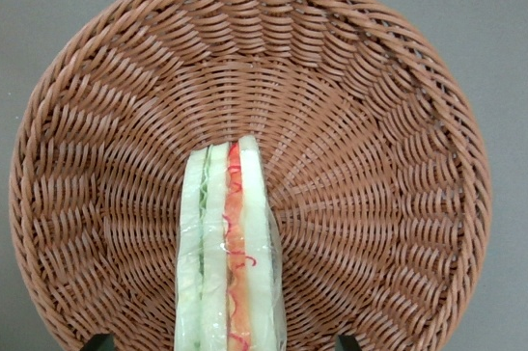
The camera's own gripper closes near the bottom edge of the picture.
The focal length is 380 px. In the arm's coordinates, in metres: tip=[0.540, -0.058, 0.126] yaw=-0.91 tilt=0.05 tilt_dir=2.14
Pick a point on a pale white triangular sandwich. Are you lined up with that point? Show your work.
Pale white triangular sandwich: at (229, 283)
Going straight down, the gripper lands at: (230, 329)
Offset right in the picture ≈ -0.002 m
Offset up in the picture ≈ 0.017 m
Picture right, in the arm's axes = (cos(yaw), sin(yaw)) = (cos(-0.91), sin(-0.91)) = (0.614, -0.790)
Picture up, in the arm's axes = (-sin(yaw), cos(yaw)) = (0.790, 0.614)
Move = offset right × picture right + offset up × picture up = -0.002 × (0.614, -0.790) + 0.017 × (0.790, 0.614) = (0.012, 0.012) m
Goal = tip + move = (0.540, -0.058) + (0.012, 0.012) = (0.552, -0.046) m
Length of the move = √(0.012² + 0.012²) = 0.017 m
Lined up (within 0.02 m)? 0.017 < 0.02, so yes
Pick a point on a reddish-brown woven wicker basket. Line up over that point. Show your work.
Reddish-brown woven wicker basket: at (379, 177)
Going straight down, the gripper lands at: (230, 329)
Offset right in the picture ≈ 0.093 m
Offset up in the picture ≈ 0.064 m
Picture right, in the arm's axes = (cos(yaw), sin(yaw)) = (cos(-0.91), sin(-0.91)) = (0.614, -0.790)
Picture up, in the arm's axes = (-sin(yaw), cos(yaw)) = (0.790, 0.614)
Move = offset right × picture right + offset up × picture up = 0.093 × (0.614, -0.790) + 0.064 × (0.790, 0.614) = (0.108, -0.034) m
Goal = tip + move = (0.540, -0.058) + (0.108, -0.034) = (0.648, -0.092) m
Length of the move = √(0.108² + (-0.034)²) = 0.113 m
Lined up before moving (within 0.02 m)? 0.113 ≥ 0.02, so no
